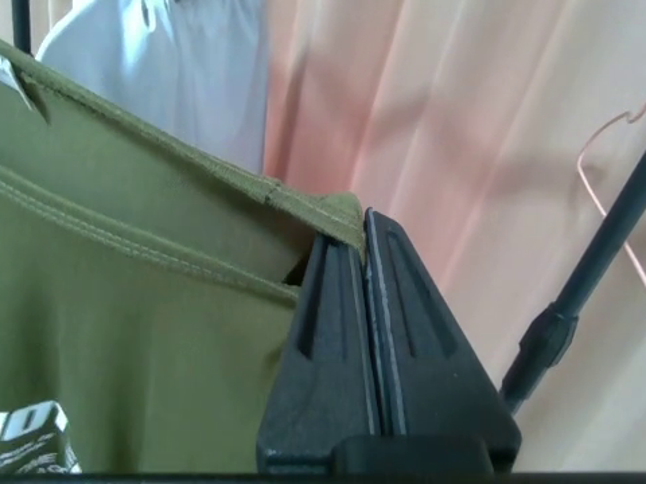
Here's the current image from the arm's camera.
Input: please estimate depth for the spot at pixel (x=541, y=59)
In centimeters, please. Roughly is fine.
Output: 43 cm
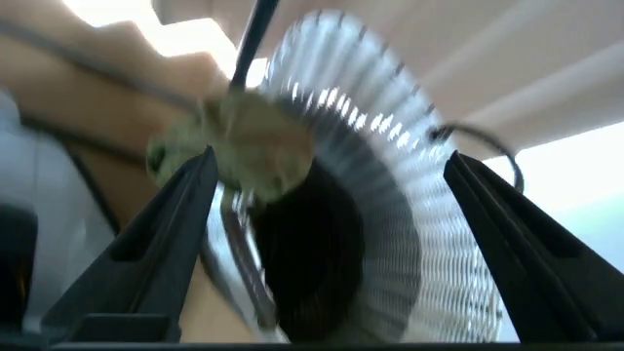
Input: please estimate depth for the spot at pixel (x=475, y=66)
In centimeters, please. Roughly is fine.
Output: 62 cm
